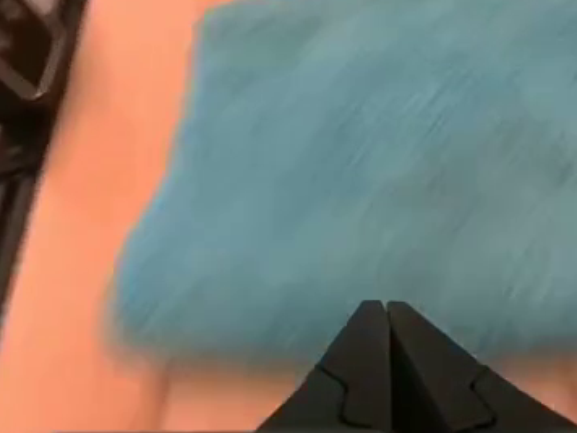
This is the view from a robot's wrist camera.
The z-distance from the camera to pixel <299, 281> is 13.3 cm.
The z-distance from the camera to pixel <214, 381> is 12.9 cm.
The z-distance from the camera to pixel <433, 430> is 6.7 cm.
The z-distance from the camera to pixel <315, 336> is 12.5 cm.
